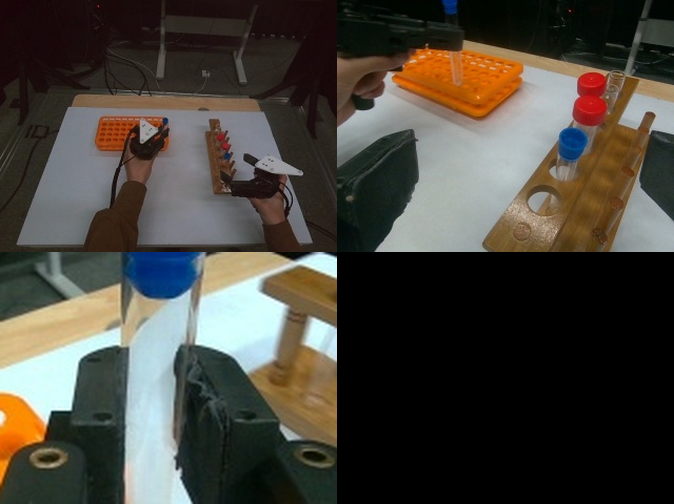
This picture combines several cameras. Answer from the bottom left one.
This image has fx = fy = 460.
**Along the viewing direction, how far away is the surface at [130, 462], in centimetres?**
8.5

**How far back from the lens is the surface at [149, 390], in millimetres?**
77

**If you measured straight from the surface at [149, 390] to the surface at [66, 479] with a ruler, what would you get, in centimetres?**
2.1

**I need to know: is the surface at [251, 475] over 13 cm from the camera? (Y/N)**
N

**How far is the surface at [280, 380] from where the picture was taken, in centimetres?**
30.2

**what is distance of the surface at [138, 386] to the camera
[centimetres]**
7.7

